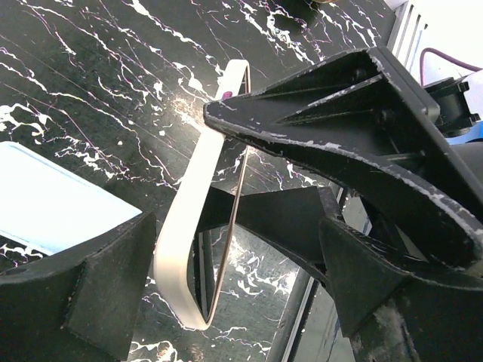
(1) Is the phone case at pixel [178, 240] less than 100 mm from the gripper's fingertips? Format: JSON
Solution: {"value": true}
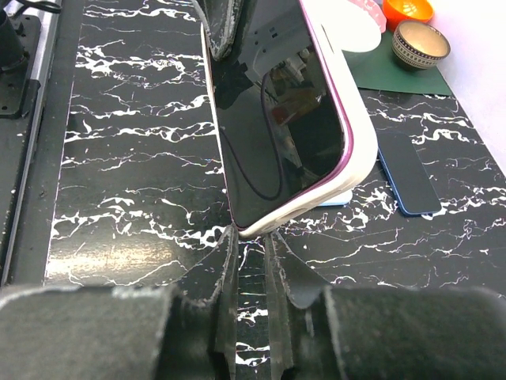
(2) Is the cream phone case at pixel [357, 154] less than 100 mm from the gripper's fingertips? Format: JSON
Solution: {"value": true}
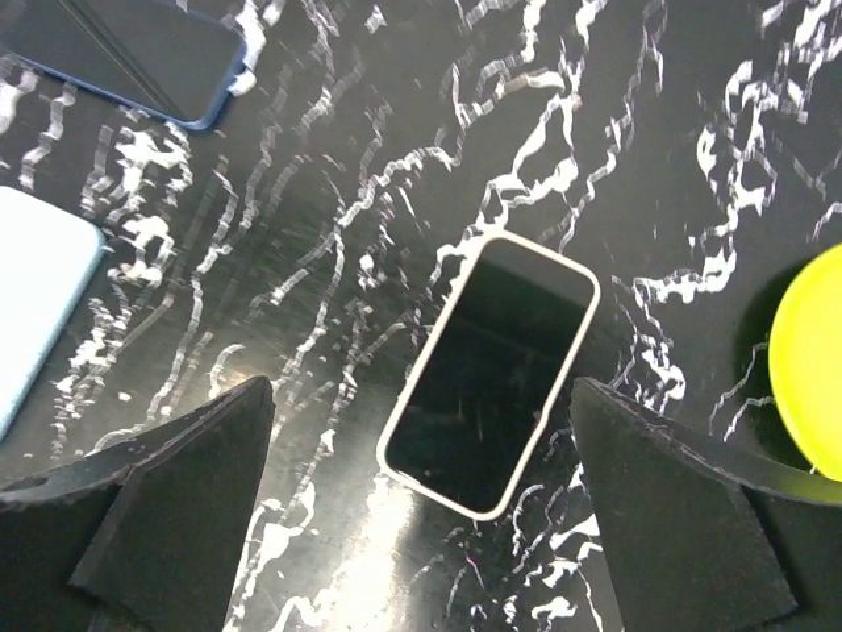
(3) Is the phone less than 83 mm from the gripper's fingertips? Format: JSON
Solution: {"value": false}
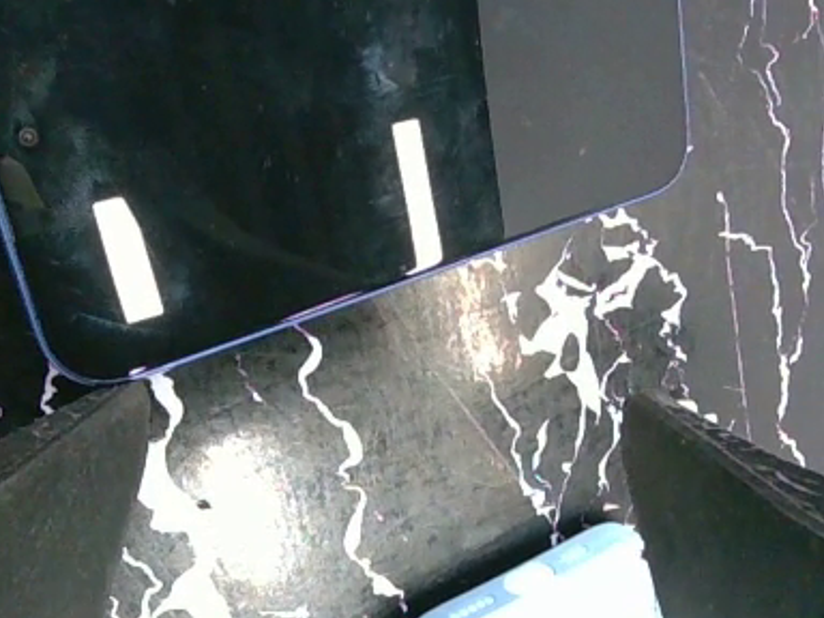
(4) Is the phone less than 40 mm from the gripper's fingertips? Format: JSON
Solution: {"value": false}
